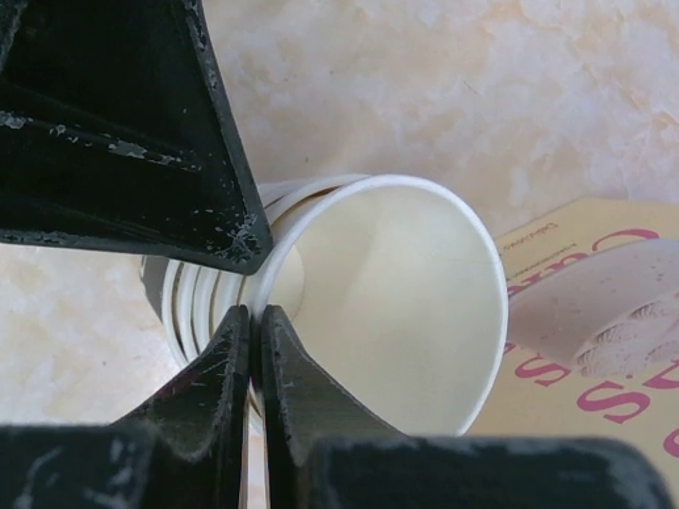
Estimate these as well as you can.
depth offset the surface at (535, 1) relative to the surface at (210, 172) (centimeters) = 26
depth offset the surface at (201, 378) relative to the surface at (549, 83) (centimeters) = -30
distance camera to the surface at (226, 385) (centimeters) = 9
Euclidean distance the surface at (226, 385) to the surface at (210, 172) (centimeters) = 5
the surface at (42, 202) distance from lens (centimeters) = 11
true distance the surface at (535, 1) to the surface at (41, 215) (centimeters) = 37
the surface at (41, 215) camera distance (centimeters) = 11
